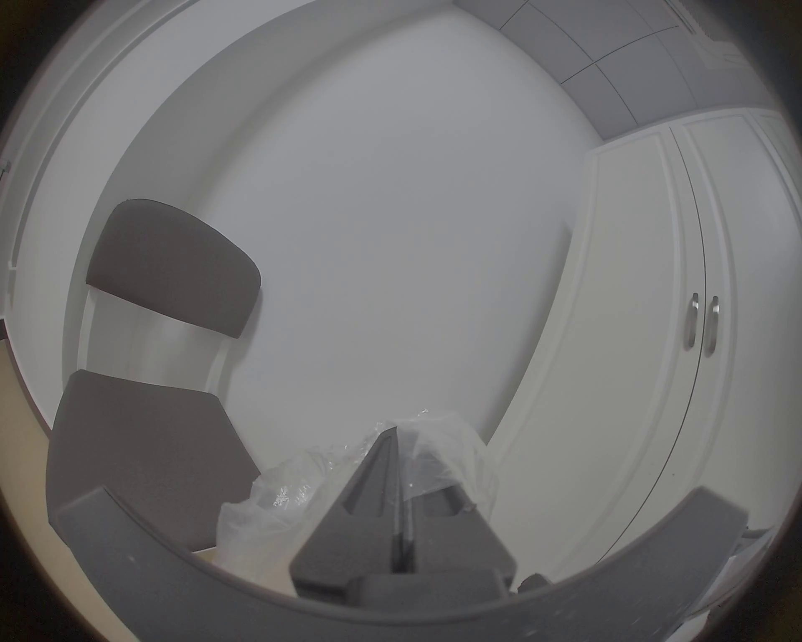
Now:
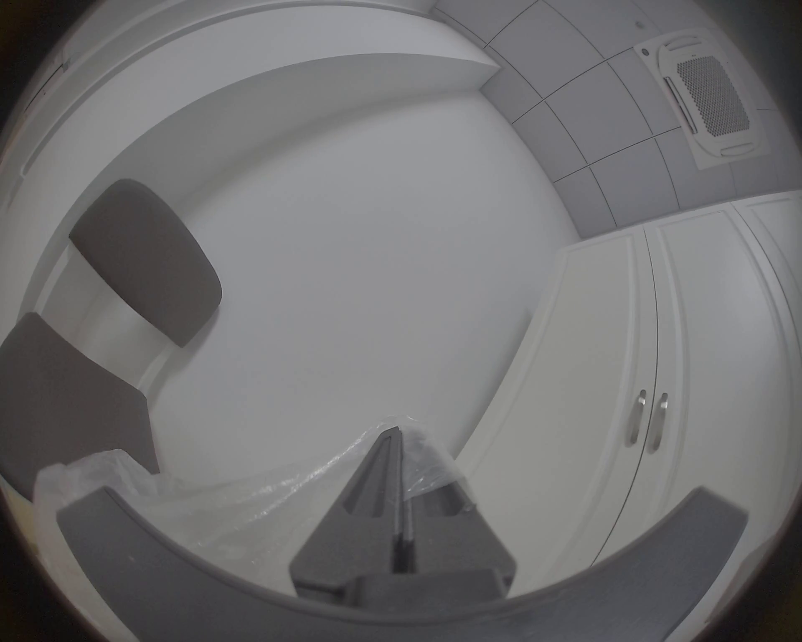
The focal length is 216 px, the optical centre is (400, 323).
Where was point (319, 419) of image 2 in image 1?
[385, 367]
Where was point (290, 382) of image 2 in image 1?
[350, 340]
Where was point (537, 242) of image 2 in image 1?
[560, 148]
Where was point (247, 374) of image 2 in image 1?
[308, 343]
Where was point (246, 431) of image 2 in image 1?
[320, 397]
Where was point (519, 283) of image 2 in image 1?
[551, 195]
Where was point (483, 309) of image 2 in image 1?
[520, 227]
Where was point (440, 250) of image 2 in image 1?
[464, 174]
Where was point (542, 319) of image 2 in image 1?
[585, 229]
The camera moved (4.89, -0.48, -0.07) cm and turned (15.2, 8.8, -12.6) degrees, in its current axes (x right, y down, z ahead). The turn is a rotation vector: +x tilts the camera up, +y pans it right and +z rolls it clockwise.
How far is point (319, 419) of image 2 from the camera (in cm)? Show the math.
Match in image 1: (385, 367)
Lens distortion: too large to triangulate
Depth by eye ≈ 56.4 cm
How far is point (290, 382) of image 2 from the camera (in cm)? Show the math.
Match in image 1: (350, 340)
Lens distortion: too large to triangulate
Depth by eye ≈ 53.8 cm
